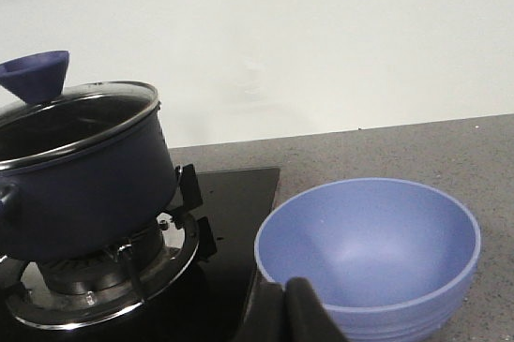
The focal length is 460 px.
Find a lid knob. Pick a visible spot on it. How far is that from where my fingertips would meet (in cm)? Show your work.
Where the fingertips would meet: at (288, 314), depth ≈ 11.7 cm
Lid knob: at (33, 77), depth ≈ 36.4 cm
Ahead = object depth - fingertip depth = 36.4 - 11.7 = 24.7 cm
Right of the fingertips ≈ -19.9 cm
Down from the fingertips ≈ -12.0 cm
Total distance = √(ahead² + right² + down²) = √(24.7² + (-19.9)² + (-12.0)²) = 33.9 cm
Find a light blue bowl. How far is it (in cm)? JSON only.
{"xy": [385, 248], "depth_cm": 37.0}
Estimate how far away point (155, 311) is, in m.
0.377
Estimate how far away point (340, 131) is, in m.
0.659
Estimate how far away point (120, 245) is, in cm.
37.0
